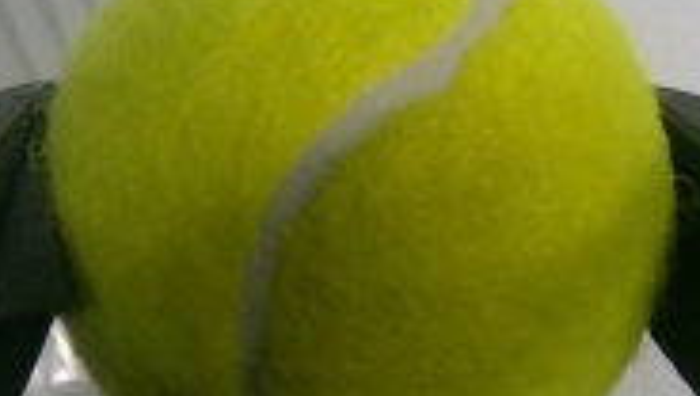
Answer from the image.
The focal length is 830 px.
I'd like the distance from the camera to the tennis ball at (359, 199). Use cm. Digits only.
6.0

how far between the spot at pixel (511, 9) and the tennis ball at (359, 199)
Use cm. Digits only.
2.0

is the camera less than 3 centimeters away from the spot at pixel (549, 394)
no

